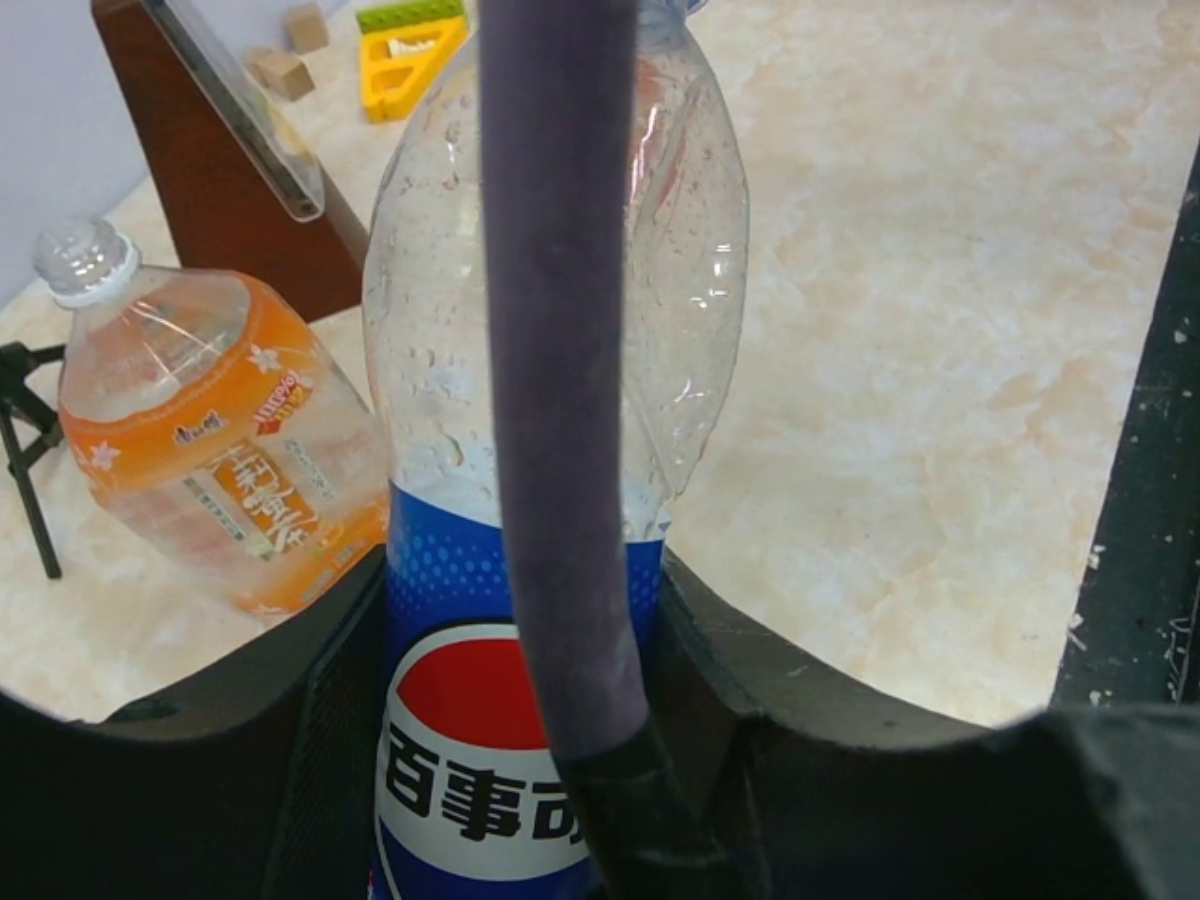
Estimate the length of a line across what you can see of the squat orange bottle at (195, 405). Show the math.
Real span ≈ 9.9 cm
Opposite edges: (93, 499), (297, 313)
Span in the image = √((297 - 93)² + (499 - 313)²) = 276 px
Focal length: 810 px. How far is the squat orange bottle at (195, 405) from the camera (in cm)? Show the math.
Distance = focal length × real span / span in the image = 810 × 9.9 / 276 = 29.1 cm
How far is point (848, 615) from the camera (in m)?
0.328
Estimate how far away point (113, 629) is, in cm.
41.1
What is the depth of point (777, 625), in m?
0.332
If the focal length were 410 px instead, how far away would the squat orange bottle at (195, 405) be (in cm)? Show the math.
Distance = focal length × real span / span in the image = 410 × 9.9 / 276 = 14.7 cm
